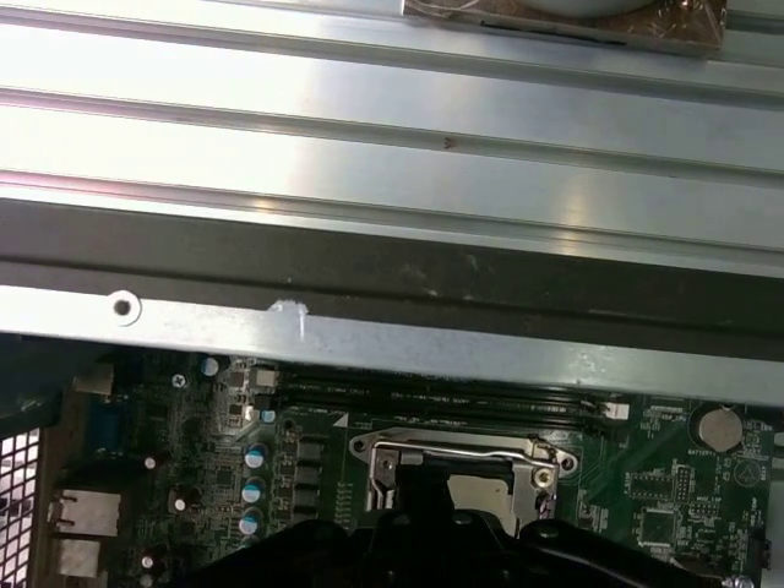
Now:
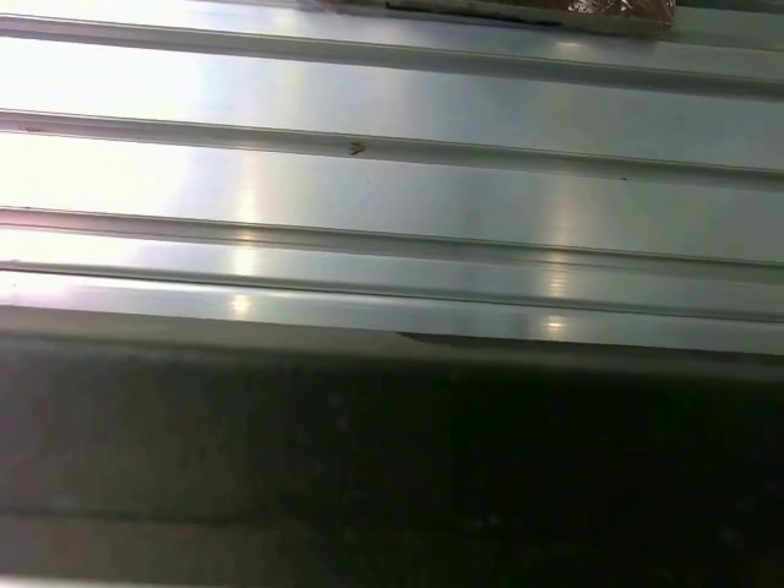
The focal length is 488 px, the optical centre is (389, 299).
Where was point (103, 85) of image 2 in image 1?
[243, 84]
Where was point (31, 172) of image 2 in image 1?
[183, 156]
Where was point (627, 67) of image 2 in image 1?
[681, 82]
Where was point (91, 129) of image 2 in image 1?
[232, 121]
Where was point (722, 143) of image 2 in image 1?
[757, 149]
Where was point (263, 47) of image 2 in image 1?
[378, 55]
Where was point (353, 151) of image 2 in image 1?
[446, 145]
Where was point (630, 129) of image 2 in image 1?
[680, 135]
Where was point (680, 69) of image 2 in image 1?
[726, 84]
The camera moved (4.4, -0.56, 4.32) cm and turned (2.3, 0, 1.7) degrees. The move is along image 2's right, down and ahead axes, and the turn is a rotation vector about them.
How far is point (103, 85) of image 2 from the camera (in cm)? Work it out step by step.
Same point in image 1: (243, 84)
Lens distortion: small
Corrected for the turn = (243, 84) rotated by (-2.3, 0, -1.7) degrees = (239, 111)
Shift in x = 239 - 103 = 136 px
Pixels from centre = 239 - 389 = -150 px
Depth = (focal length * move right - pixels from centre * move ahead) / shift = (488 * 4.4 - (-150) * 4.32) / 136 = (2147.2 - (-648)) / 136 = 2795.2 / 136 = 20.6 cm
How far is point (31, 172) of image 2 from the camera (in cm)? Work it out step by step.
Same point in image 1: (183, 156)
Lens distortion: small
Corrected for the turn = (183, 156) rotated by (-2.3, 0, -1.7) degrees = (181, 183)
Shift in x = 181 - 31 = 150 px
Pixels from centre = 181 - 389 = -208 px
Depth = (focal length * move right - pixels from centre * move ahead) / shift = (488 * 4.4 - (-208) * 4.32) / 150 = (2147.2 - (-898.56)) / 150 = 3045.76 / 150 = 20.3 cm
